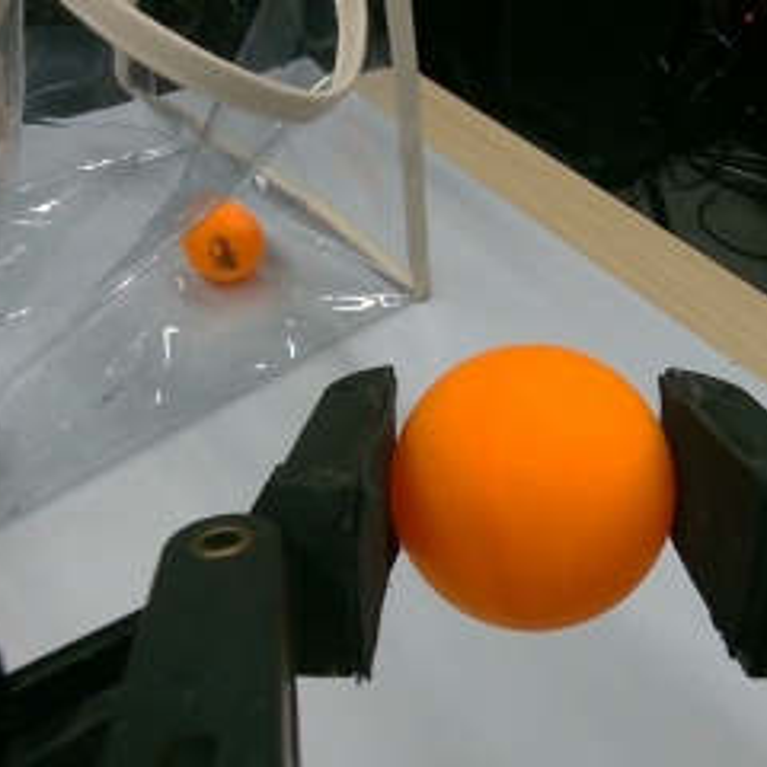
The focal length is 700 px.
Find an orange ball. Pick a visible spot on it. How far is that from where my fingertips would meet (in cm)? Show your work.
Where the fingertips would meet: pixel (526, 435), depth ≈ 11.2 cm
Orange ball: pixel (225, 241), depth ≈ 33.8 cm
Forward = object depth − fingertip depth = 33.8 − 11.2 = 22.6 cm
Right of the fingertips ≈ -12.9 cm
Down from the fingertips ≈ -7.8 cm
Straight-line distance = √(forward² + right² + down²) = √(22.6² + (-12.9)² + (-7.8)²) = 27.2 cm
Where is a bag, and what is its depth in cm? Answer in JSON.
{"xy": [17, 333], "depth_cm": 32.1}
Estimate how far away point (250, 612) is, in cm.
5.9
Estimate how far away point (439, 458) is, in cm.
8.7
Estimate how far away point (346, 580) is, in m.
0.07
